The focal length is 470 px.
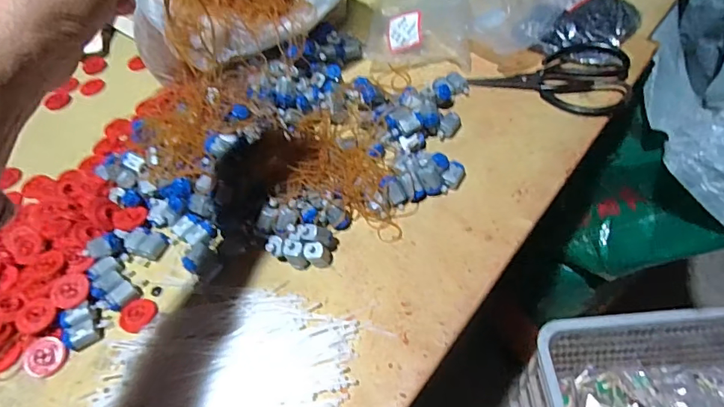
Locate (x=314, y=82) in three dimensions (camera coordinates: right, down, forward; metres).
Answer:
(-0.057, -0.148, 0.567)

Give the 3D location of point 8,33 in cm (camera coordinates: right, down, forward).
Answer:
(-16.5, -7.9, 21.7)

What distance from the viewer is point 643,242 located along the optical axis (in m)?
0.63

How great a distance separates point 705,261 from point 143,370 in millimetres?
1218

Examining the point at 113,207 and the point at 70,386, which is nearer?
the point at 70,386

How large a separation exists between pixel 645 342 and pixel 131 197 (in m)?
0.93

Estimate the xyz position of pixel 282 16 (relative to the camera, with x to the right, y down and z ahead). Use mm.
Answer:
(-90, -213, 525)

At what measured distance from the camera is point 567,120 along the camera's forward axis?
0.52m

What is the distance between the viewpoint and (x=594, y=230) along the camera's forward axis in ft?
2.19

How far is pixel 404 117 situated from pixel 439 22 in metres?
0.17

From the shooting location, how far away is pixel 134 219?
1.592 ft

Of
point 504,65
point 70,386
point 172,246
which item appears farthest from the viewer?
point 504,65

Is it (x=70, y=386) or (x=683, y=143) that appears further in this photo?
(x=683, y=143)

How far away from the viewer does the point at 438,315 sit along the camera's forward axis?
40.7 cm

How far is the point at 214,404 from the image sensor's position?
15.03 inches

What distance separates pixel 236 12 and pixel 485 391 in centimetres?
81.3

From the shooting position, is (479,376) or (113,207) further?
(479,376)

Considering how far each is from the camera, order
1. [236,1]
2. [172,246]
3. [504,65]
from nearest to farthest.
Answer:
[172,246] → [236,1] → [504,65]

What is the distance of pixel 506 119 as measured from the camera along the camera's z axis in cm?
53.1

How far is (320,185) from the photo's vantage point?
1.526ft

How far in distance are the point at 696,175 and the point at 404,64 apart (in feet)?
1.18

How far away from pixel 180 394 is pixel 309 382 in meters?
0.11

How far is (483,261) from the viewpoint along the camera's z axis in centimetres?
43.0
